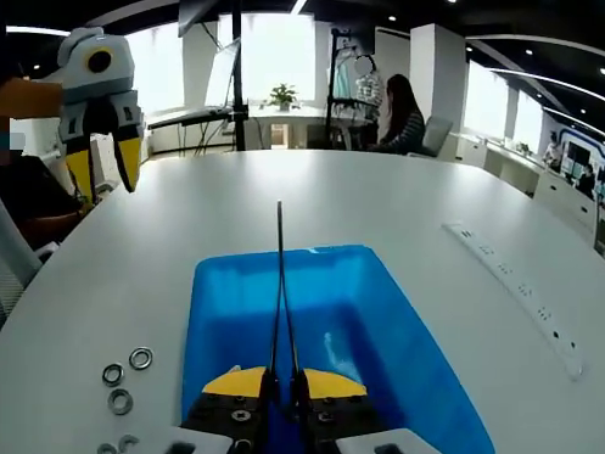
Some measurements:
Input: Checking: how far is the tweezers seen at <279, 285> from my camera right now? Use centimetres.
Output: I'd estimate 17.2 centimetres.
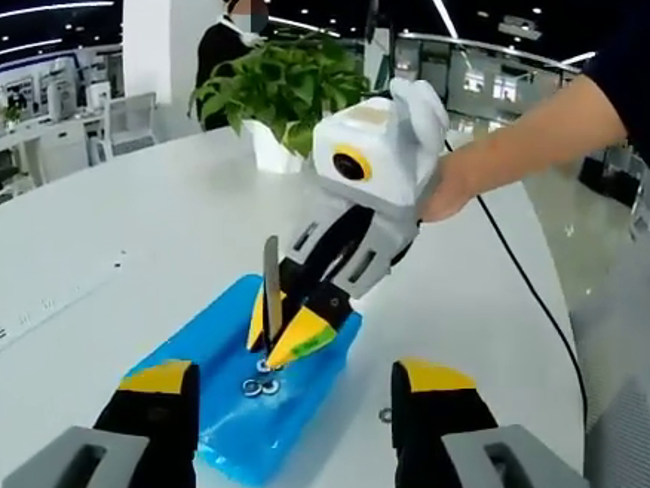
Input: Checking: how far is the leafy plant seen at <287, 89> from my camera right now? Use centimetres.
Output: I'd estimate 54.6 centimetres.
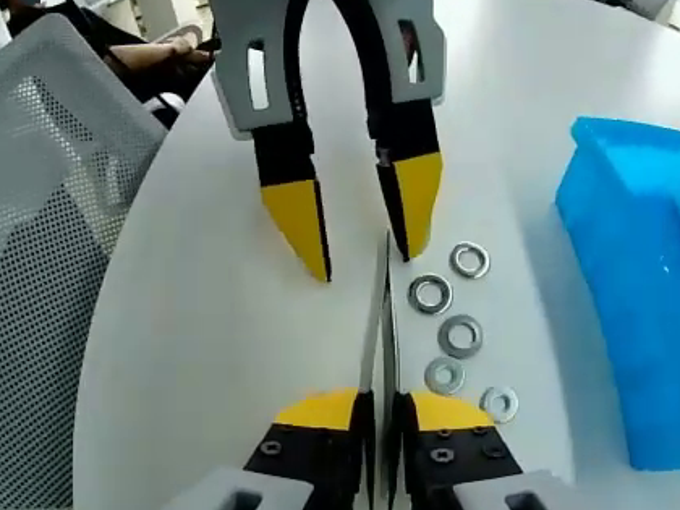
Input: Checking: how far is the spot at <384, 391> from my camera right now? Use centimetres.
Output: I'd estimate 12.5 centimetres.
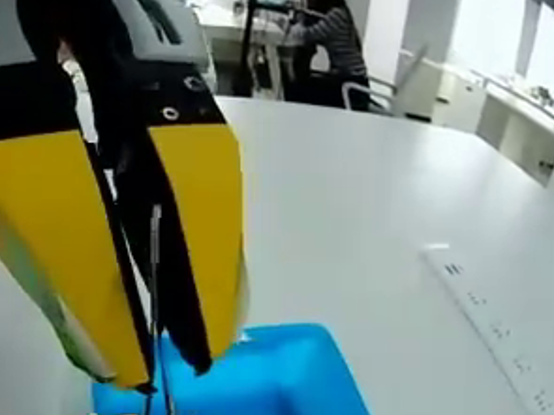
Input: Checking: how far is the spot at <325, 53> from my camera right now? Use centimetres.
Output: I'd estimate 219.2 centimetres.
